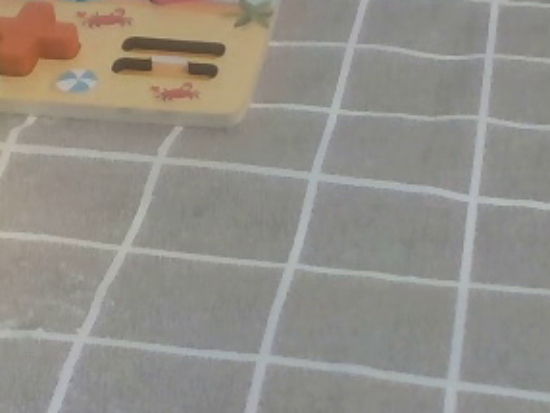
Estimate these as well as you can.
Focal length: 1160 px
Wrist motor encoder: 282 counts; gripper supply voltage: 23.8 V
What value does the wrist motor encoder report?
282 counts

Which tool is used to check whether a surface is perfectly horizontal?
A spirit level

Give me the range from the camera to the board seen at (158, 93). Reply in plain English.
The depth is 40.1 cm.

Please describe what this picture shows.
The picture shows part of a wooden toy board with an orange cross-shaped piece and small beach-themed pictures, resting on a grey surface with a grid of white lines.

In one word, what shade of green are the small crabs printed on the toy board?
Red

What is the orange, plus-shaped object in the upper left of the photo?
A cross-shaped toy piece

